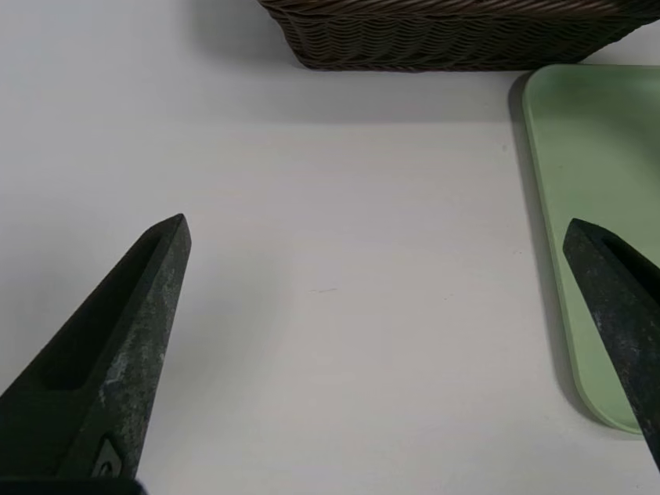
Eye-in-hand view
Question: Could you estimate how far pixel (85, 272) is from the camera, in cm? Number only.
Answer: 32.4

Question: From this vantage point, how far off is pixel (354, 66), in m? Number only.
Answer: 0.386

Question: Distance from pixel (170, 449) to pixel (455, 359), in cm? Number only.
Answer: 17.4

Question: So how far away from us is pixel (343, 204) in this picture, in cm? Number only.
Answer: 34.7

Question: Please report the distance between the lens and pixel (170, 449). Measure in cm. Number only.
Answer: 28.5

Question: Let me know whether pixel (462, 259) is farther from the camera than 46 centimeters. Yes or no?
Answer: no

